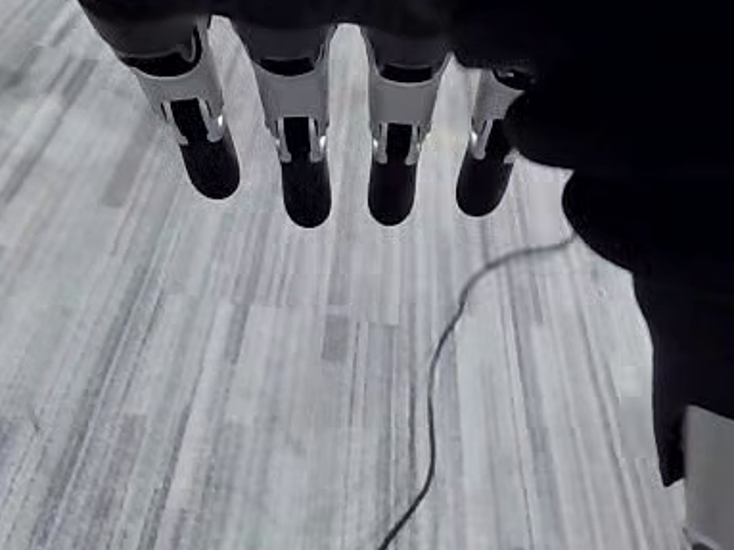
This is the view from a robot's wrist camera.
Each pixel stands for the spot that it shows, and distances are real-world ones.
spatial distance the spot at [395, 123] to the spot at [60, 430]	0.641 m
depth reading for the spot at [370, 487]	0.668 m
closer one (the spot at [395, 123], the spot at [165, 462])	The spot at [395, 123]
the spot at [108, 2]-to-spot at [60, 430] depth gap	0.572 m
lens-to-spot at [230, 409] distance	0.706 m
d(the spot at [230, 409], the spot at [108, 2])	0.659 m
